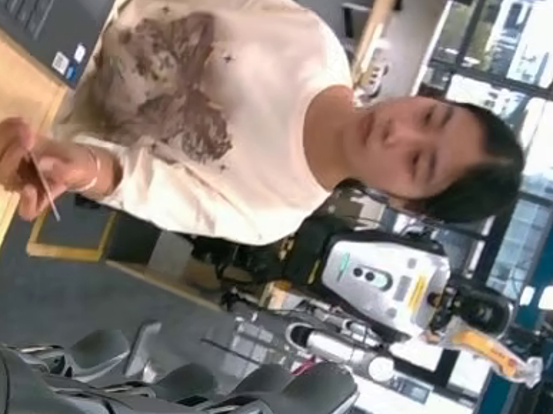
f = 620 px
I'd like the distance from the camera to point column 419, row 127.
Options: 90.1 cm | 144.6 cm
90.1 cm
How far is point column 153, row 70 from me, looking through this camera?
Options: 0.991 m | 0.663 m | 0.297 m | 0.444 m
0.991 m
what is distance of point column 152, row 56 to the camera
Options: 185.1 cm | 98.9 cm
98.9 cm
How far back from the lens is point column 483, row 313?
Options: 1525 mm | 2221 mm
2221 mm
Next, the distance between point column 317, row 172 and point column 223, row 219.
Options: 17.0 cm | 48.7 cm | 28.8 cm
17.0 cm
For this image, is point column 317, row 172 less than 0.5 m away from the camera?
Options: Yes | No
No
